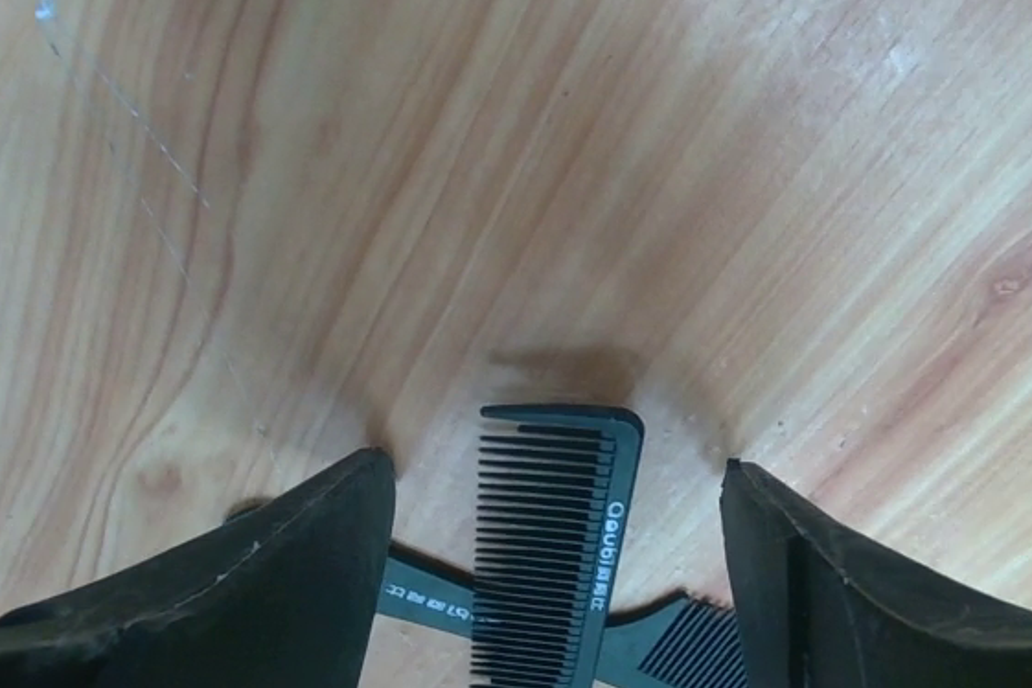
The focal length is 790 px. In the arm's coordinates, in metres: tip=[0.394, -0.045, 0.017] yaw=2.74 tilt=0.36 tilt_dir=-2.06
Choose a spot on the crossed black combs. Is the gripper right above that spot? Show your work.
Crossed black combs: pixel (550, 563)
Going straight down, the gripper lands at: (554, 466)
Offset right in the image ~ -0.002 m
Offset up in the image ~ -0.025 m
Image right, in the arm's axes = (cos(yaw), sin(yaw)) = (cos(2.74), sin(2.74)) = (-0.920, 0.391)
Image up, in the arm's axes = (-sin(yaw), cos(yaw)) = (-0.391, -0.920)
Move = offset right * image right + offset up * image up = -0.002 * (-0.920, 0.391) + (-0.025) * (-0.391, -0.920) = (0.012, 0.022) m
New position = tip + move = (0.394, -0.045) + (0.012, 0.022) = (0.406, -0.023) m
Distance to move = sqrt(0.012**2 + 0.022**2) = 0.025 m
Lined up (within 0.02 m)? 0.025 >= 0.02, so no
